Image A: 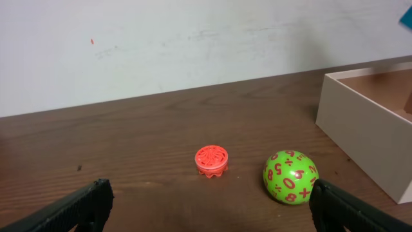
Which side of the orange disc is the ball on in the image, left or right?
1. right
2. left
1
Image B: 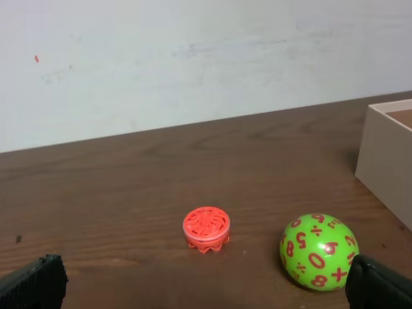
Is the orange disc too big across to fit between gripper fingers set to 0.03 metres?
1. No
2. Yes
2
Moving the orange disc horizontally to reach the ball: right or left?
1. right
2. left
1
